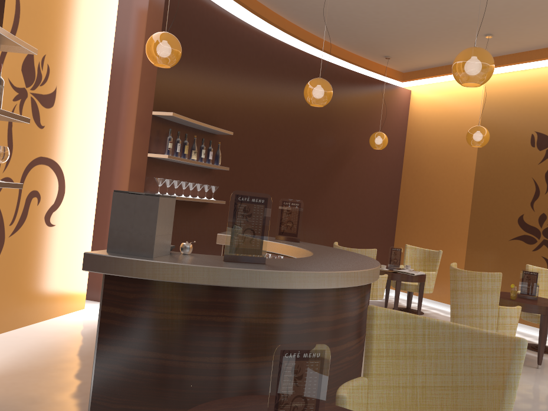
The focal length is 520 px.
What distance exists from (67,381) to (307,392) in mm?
2710

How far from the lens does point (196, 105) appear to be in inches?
246

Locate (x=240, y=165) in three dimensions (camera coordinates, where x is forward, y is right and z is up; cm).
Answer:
(713, -46, 55)

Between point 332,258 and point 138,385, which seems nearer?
point 138,385

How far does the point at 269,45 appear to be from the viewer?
7.39m

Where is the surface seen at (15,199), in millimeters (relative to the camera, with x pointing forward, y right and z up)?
(4763, -2351, 59)

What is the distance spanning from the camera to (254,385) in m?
2.89

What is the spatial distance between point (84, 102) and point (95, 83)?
0.96 ft

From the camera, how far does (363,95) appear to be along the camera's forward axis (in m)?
8.94

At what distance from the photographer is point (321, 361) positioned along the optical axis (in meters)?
1.76

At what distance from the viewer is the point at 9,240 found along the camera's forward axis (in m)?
4.75

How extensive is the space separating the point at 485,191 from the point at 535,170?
2.78 ft

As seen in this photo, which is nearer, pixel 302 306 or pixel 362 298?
pixel 302 306

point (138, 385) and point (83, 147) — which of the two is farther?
point (83, 147)

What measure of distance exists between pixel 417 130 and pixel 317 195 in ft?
8.16

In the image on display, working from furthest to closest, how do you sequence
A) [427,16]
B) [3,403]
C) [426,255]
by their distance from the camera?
[426,255], [427,16], [3,403]

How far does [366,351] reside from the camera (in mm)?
2563

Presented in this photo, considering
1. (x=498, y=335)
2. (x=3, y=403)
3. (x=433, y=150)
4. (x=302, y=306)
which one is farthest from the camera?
(x=433, y=150)

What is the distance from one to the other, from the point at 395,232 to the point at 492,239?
1.96 m

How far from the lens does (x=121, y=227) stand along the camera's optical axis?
2.84 meters

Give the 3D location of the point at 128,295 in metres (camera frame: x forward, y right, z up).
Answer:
(2.76, -0.76, -0.47)

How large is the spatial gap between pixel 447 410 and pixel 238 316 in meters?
1.13

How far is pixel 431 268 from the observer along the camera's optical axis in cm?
823
